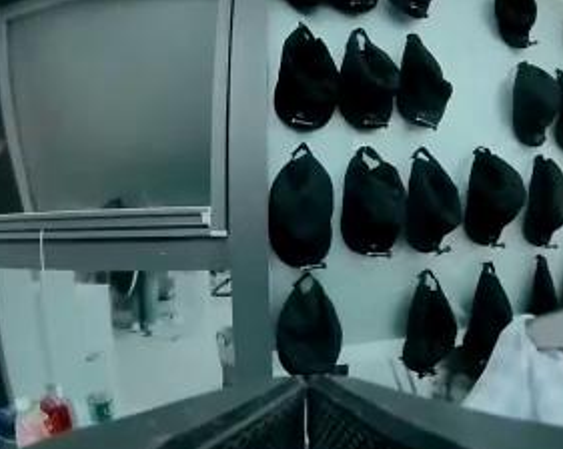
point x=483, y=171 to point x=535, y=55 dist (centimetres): 55.9
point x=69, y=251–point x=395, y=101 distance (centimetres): 85.7
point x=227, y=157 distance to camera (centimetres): 59.2
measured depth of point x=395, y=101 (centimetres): 71.3
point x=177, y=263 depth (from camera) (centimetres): 61.0
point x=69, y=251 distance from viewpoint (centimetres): 59.7
